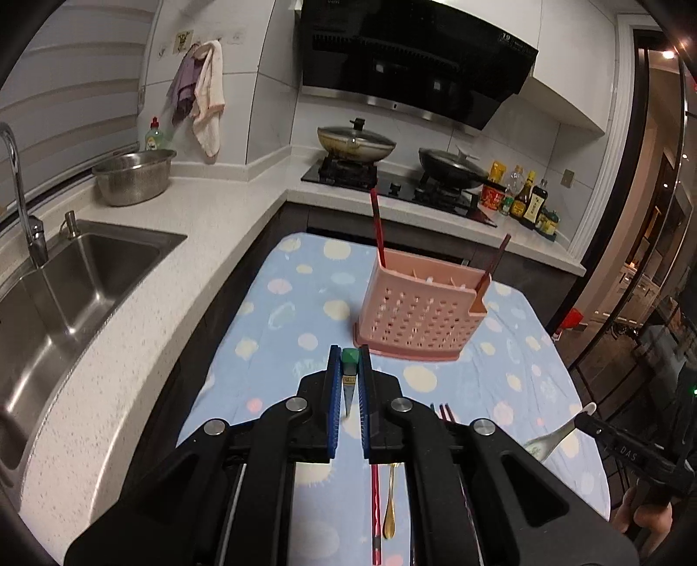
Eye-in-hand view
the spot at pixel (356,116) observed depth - 112.1 cm
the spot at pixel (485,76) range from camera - 70.7 cm
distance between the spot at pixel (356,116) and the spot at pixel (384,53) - 38.2 cm
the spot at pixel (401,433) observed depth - 6.9 cm
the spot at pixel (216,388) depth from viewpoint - 28.7 cm
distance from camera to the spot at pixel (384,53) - 76.7 cm
